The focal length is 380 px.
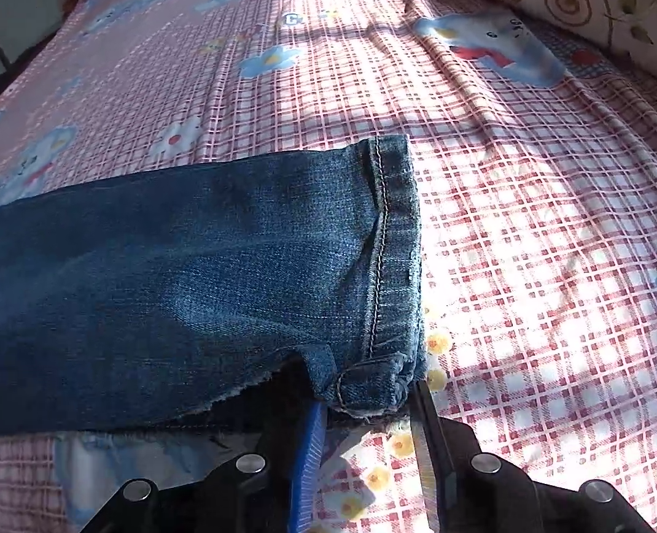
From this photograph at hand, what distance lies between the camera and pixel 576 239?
15.4 cm

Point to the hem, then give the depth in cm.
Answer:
(389, 264), 15.5 cm

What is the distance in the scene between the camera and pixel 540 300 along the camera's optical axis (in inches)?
5.65

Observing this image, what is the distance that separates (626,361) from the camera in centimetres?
12.1

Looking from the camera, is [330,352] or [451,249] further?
[451,249]

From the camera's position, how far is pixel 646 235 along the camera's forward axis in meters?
0.146

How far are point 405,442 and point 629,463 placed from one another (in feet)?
0.314

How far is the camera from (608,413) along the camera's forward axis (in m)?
0.112

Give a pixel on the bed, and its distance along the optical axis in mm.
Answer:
(586, 270), 143 mm

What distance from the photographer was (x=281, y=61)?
0.970ft

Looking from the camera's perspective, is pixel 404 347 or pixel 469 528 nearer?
pixel 469 528

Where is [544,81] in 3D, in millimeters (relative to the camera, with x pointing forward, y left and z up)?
(224, -154, 142)

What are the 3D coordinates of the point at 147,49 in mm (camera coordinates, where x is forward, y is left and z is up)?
(405, 248, 291)

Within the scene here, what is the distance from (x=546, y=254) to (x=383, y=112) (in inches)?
5.30

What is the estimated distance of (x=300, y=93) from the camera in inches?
10.18

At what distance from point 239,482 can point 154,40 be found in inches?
21.87

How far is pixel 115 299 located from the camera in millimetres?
166

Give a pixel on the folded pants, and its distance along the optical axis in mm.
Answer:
[150, 282], 169 mm

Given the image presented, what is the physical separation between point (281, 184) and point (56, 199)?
8.10 inches

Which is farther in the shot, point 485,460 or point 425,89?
point 425,89
